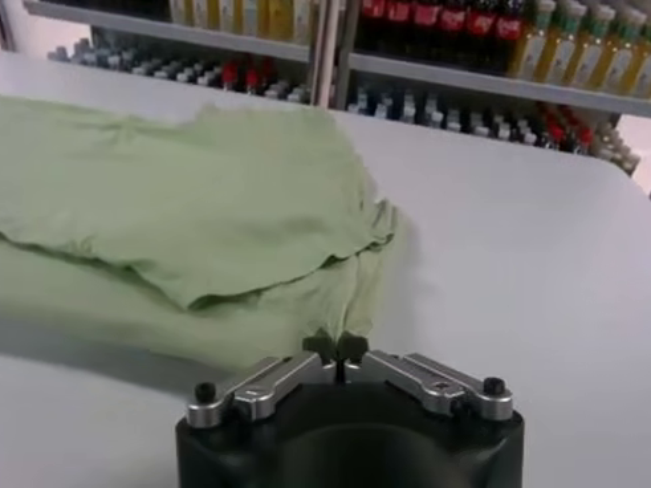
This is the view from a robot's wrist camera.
Along the viewing direction, how far away is the surface at 333,157? No need to be exact. Answer: 0.46 m
How far away from the viewer does the surface at 45,230 sit? No need to be exact. Answer: 0.31 m
What's the camera depth reading for the surface at 520,357? No need to be exact. Answer: 0.28 m
Of the surface at 599,422 and the surface at 497,268, is the latter farther from the camera? Answer yes or no. Answer: yes
Find the real distance, not the image one, between the surface at 333,157 and the surface at 599,422. No need to be exact. Answer: 0.32 m
What's the distance to the surface at 595,171 from the camera position? No need to be exact. Answer: 0.55 m
Give me the depth of the surface at 450,64. No need to be exact. Answer: 1.21 m
